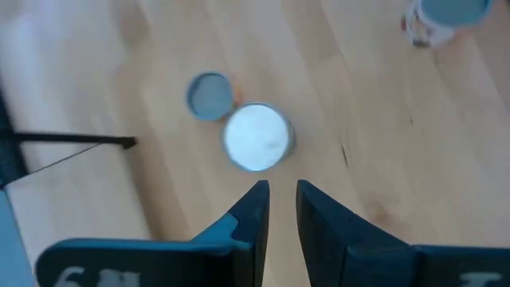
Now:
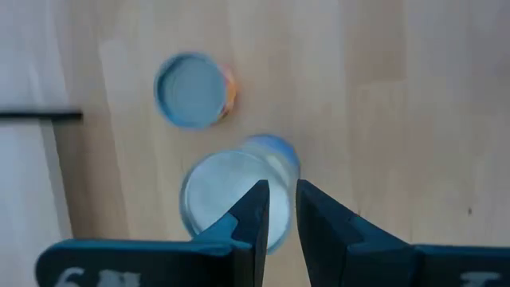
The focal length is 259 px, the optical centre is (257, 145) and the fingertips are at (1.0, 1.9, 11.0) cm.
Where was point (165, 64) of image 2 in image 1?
[191, 83]
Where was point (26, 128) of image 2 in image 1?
[95, 150]
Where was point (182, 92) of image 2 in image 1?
[205, 98]
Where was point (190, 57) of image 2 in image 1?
[206, 75]
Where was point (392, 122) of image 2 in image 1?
[341, 82]
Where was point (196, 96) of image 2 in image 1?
[214, 98]
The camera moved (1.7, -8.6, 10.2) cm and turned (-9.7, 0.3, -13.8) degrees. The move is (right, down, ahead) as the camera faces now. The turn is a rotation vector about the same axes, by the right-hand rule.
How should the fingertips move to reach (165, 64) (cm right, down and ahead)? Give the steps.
Same point in image 1: (191, 83)
Lens distortion: small
With the camera's turn undone = (191, 83) rotated by (9.7, -0.3, 13.8) degrees = (209, 19)
Disparity in y = 19 - 64 = -45 px
Pixels from centre = 19 - 145 = -126 px
Depth = (focal length * move down - pixels from centre * move ahead) / disparity = (259 * (-8.6) - (-126) * 10.2) / (-45) = (-2227.4 - (-1285.2)) / (-45) = -942.2 / (-45) = 20.9 cm
Right of the camera = (x - centre x) * depth / focal length = (165 - 257) * 20.9 / 259 = -7.4 cm
Down from the camera = (y - centre y) * depth / focal length = (64 - 145) * 20.9 / 259 = -6.5 cm
Offset = (right, down, depth) - fingertips = (-7.4, -6.5, 20.9) - (1.0, 1.9, 11.0) = (-8.4, -8.4, 9.9) cm
Would the fingertips close on that exact spot? no
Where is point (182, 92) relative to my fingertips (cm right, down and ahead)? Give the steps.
Same point in image 1: (205, 98)
Lens distortion: small
With the camera's turn undone = (205, 98) rotated by (9.7, -0.3, 13.8) degrees = (220, 39)
Disparity in y = 39 - 92 = -53 px
Pixels from centre = 39 - 145 = -106 px
Depth = (focal length * move down - pixels from centre * move ahead) / disparity = (259 * (-8.6) - (-106) * 10.2) / (-53) = (-2227.4 - (-1081.2)) / (-53) = -1146.2 / (-53) = 21.6 cm
Right of the camera = (x - centre x) * depth / focal length = (182 - 257) * 21.6 / 259 = -6.3 cm
Down from the camera = (y - centre y) * depth / focal length = (92 - 145) * 21.6 / 259 = -4.4 cm
Offset = (right, down, depth) - fingertips = (-6.3, -4.4, 21.6) - (1.0, 1.9, 11.0) = (-7.3, -6.3, 10.6) cm
Would the fingertips close on that exact spot? no
